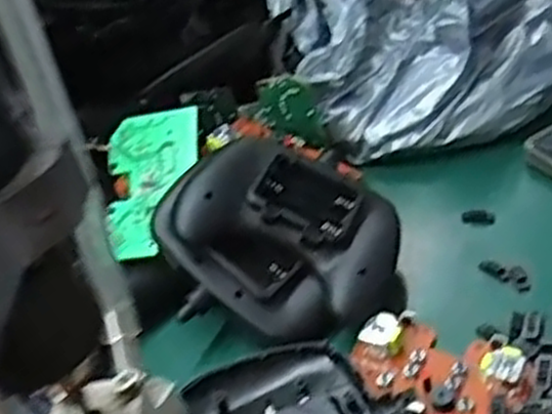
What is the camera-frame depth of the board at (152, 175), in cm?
48.5
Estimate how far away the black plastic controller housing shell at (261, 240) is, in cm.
44.9
